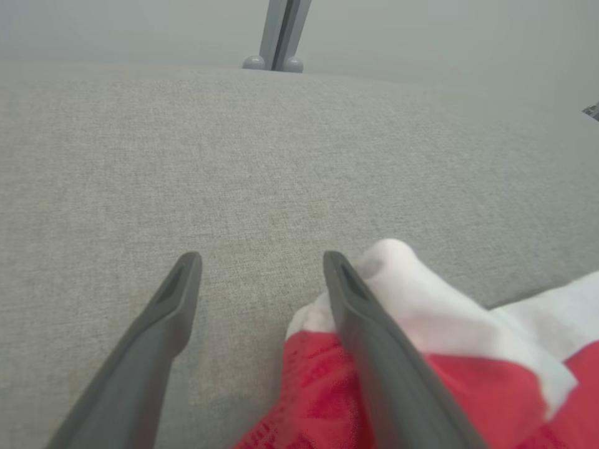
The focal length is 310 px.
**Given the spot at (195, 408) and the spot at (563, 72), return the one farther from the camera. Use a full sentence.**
Of the spot at (195, 408) and the spot at (563, 72), the one with the larger depth is the spot at (563, 72).

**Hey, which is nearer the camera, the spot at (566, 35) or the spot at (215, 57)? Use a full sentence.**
Depth-wise, of the spot at (566, 35) and the spot at (215, 57), the nearer is the spot at (215, 57).

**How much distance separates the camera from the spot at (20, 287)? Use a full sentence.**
In camera coordinates, the spot at (20, 287) has a depth of 10.9 cm.

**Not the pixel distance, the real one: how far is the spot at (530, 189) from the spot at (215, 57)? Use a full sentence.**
distance from the spot at (530, 189) to the spot at (215, 57) is roughly 48.7 cm

